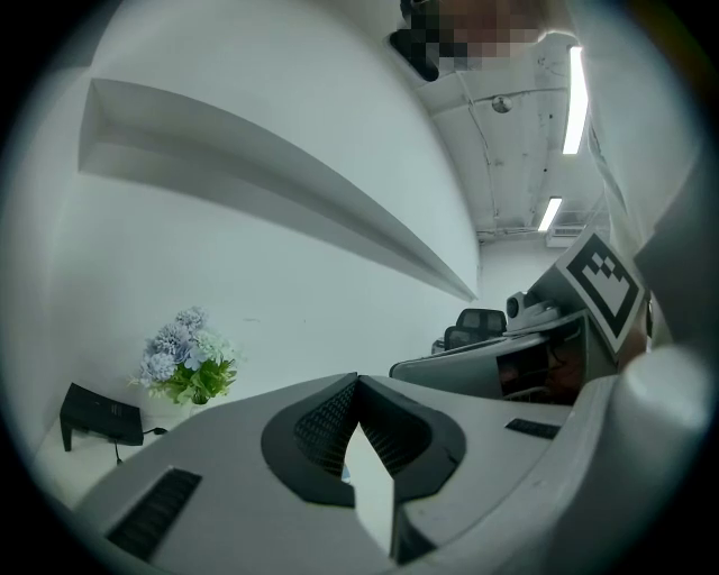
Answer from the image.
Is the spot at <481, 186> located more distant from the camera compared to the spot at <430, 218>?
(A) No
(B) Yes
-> (B) Yes
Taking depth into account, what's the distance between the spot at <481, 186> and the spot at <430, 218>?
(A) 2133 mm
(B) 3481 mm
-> (A) 2133 mm
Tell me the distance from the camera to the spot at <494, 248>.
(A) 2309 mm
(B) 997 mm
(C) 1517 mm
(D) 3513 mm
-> (D) 3513 mm
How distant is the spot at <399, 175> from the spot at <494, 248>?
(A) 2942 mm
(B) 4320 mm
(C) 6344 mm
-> (B) 4320 mm
